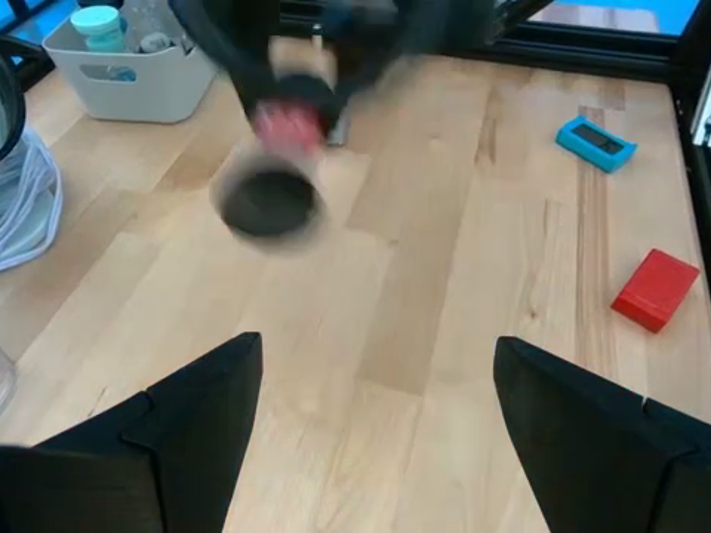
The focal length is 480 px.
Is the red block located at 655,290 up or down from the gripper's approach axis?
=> down
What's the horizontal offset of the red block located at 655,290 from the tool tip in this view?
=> 22.2cm right
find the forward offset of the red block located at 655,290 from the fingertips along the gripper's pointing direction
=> about 22.1cm
